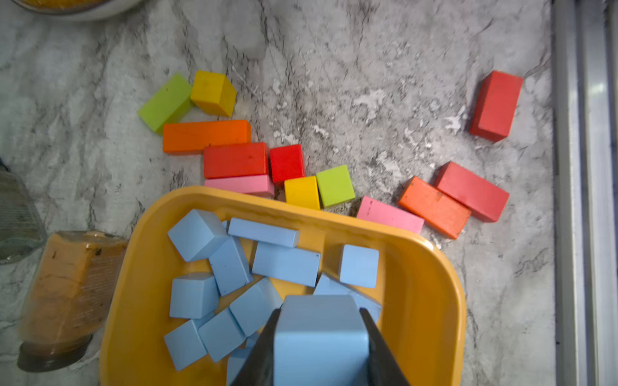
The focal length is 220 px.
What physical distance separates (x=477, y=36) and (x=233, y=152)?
279 millimetres

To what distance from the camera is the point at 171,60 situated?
0.243 m

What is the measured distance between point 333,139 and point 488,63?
180 millimetres

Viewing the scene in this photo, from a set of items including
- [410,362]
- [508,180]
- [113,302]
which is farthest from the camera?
[508,180]

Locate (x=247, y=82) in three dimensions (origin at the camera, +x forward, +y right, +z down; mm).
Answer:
(236, -75, -117)

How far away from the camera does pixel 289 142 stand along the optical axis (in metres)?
0.226

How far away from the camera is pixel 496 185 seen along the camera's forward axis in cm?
21.3

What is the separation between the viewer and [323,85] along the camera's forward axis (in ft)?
0.760

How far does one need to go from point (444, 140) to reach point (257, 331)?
0.818ft

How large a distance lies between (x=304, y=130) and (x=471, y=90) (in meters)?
0.178

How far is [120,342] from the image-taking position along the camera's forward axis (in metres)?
0.154

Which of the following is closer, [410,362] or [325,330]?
[325,330]

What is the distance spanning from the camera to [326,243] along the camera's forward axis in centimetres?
20.9

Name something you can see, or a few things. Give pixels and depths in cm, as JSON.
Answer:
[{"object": "yellow tray", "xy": [444, 301], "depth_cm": 15.4}]

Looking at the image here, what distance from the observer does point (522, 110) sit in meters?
0.220

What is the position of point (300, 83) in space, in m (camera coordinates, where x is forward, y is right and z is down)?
(0.233, -0.017, -0.114)

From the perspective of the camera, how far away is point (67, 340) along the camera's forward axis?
7.22 inches

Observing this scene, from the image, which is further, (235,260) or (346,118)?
(346,118)
